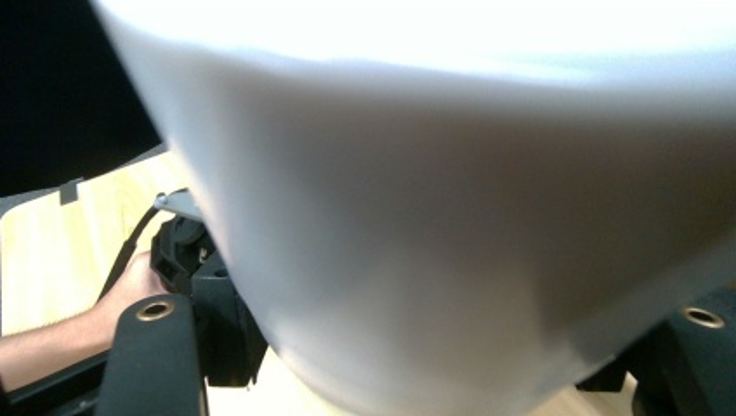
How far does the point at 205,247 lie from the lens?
12.18 inches
